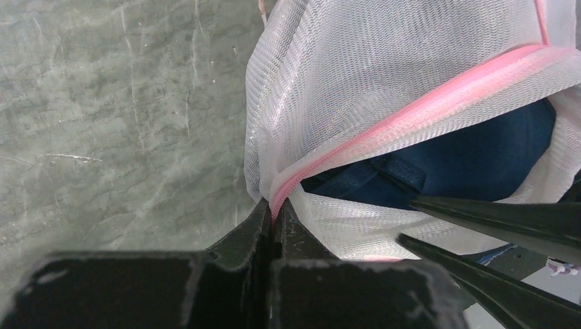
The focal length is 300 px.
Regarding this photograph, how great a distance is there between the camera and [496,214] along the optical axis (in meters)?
0.109

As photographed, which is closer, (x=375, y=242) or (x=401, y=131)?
(x=401, y=131)

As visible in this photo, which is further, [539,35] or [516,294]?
[539,35]

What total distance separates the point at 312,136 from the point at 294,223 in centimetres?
5.6

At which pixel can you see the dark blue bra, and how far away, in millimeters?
(479, 157), 165 millimeters

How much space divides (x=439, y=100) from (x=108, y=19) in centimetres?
15.0

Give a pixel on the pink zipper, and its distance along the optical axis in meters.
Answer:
(425,109), 0.129 meters

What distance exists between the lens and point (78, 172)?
0.139 metres

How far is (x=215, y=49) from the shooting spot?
0.149m

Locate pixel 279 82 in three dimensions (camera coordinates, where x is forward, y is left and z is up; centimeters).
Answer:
(13.3, 0.5, 3.8)

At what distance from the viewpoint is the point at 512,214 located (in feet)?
0.348

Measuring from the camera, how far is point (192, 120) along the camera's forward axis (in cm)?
15.4

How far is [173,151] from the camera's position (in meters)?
0.154

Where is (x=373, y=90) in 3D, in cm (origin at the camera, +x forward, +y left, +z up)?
(14.6, -4.2, 3.7)

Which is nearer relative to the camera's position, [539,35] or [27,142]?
[27,142]

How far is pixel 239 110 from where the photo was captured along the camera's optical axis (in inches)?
6.40

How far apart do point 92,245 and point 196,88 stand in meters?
0.096

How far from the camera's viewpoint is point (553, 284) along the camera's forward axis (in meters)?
0.391

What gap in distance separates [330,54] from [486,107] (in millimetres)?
75
